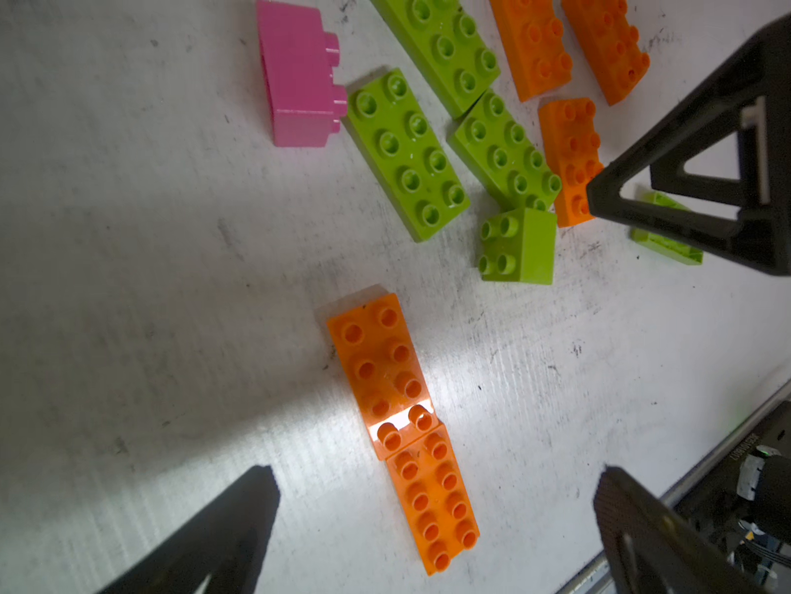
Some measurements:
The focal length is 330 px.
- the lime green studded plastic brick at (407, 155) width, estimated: 3.3 cm.
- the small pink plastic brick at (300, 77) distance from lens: 10.6 cm.
